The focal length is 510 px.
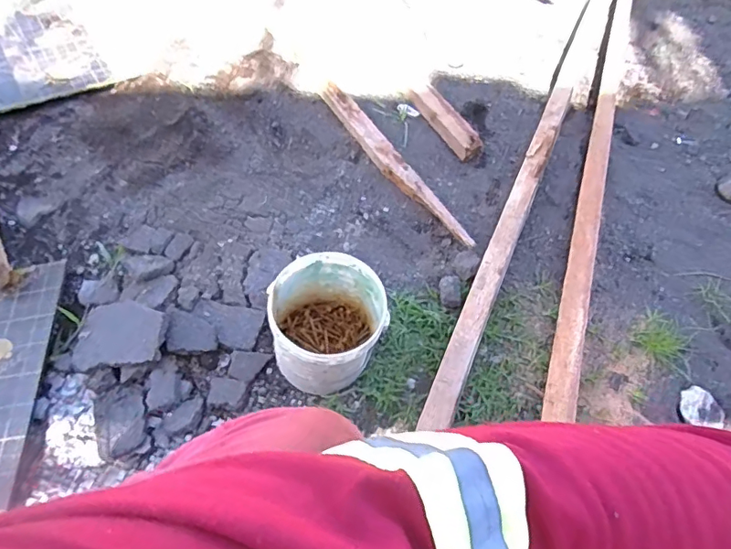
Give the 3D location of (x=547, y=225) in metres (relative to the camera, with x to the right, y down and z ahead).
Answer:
(0.379, -0.102, 1.032)

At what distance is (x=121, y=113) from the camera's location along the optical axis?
1.177 metres

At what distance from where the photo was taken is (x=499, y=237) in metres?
0.948

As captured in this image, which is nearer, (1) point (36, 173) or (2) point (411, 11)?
(1) point (36, 173)

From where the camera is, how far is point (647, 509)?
21.1 centimetres

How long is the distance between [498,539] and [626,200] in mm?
1053

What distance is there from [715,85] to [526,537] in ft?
4.668

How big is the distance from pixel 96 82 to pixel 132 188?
325 millimetres

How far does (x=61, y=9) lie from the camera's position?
1358mm

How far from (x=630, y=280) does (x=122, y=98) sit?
1.179 m

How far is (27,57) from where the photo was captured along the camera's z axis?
122.6 centimetres

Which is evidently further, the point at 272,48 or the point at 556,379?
the point at 272,48

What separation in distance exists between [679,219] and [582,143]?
26.4cm

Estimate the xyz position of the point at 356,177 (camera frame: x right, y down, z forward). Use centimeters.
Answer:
(-1.7, -20.9, 110.0)

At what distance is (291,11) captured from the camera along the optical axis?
1.399m

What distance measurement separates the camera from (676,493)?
223mm

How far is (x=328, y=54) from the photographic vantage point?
4.214ft

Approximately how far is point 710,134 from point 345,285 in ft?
3.175

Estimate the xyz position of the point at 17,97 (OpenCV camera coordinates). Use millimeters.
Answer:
(-762, -389, 1164)

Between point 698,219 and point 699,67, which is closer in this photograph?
point 698,219

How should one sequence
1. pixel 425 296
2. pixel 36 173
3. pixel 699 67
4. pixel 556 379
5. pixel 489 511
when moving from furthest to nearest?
pixel 699 67 > pixel 36 173 > pixel 425 296 > pixel 556 379 > pixel 489 511

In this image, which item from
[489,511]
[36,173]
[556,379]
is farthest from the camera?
[36,173]

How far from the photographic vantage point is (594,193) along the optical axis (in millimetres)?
1012
